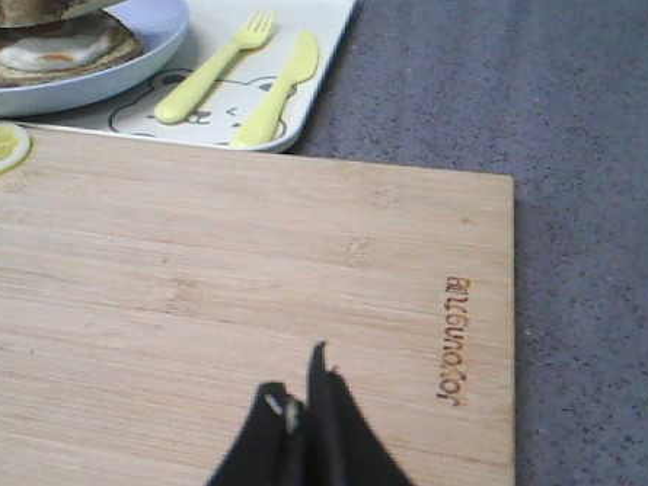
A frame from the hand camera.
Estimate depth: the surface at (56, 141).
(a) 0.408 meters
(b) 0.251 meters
a
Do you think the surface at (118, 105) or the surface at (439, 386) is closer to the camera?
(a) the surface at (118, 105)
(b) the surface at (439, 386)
b
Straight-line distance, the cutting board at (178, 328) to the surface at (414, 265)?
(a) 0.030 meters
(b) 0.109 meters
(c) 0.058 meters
b
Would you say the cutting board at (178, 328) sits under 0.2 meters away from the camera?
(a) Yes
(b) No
b
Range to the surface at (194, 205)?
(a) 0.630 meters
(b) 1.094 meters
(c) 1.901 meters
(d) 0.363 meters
d
